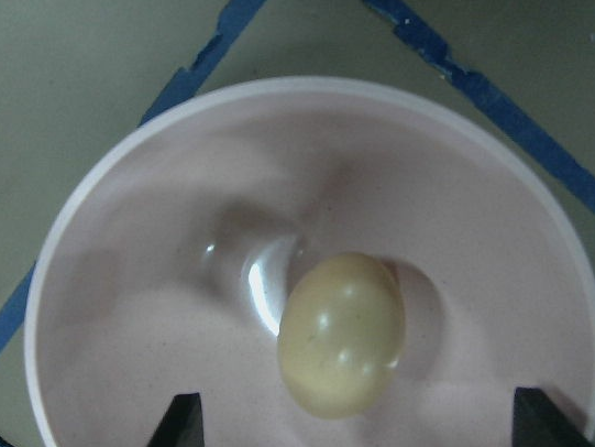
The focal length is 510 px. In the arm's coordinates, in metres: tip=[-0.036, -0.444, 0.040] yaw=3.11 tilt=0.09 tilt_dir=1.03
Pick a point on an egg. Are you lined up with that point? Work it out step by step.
Egg: pixel (341, 325)
Where the gripper would land: (353, 396)
Error right in the picture ~ -0.004 m
Error up in the picture ~ 0.024 m
Picture right, in the arm's axes = (cos(yaw), sin(yaw)) = (cos(3.11), sin(3.11)) = (-1.000, 0.032)
Picture up, in the arm's axes = (-sin(yaw), cos(yaw)) = (-0.032, -1.000)
Move = error right * picture right + error up * picture up = -0.004 * (-1.000, 0.032) + 0.024 * (-0.032, -1.000) = (0.003, -0.024) m
New position = tip + move = (-0.036, -0.444) + (0.003, -0.024) = (-0.033, -0.468) m
Length of the move = sqrt(0.003**2 + (-0.024)**2) = 0.024 m
Lined up (within 0.02 m)? 0.024 >= 0.02, so no
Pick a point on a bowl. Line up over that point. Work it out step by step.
Bowl: pixel (175, 253)
Where the gripper would land: (353, 396)
Error right in the picture ~ -0.061 m
Error up in the picture ~ 0.044 m
Picture right, in the arm's axes = (cos(yaw), sin(yaw)) = (cos(3.11), sin(3.11)) = (-1.000, 0.032)
Picture up, in the arm's axes = (-sin(yaw), cos(yaw)) = (-0.032, -1.000)
Move = error right * picture right + error up * picture up = -0.061 * (-1.000, 0.032) + 0.044 * (-0.032, -1.000) = (0.060, -0.046) m
New position = tip + move = (-0.036, -0.444) + (0.060, -0.046) = (0.024, -0.490) m
Length of the move = sqrt(0.060**2 + (-0.046)**2) = 0.076 m
Lined up before the move (within 0.02 m)? 0.076 >= 0.02, so no
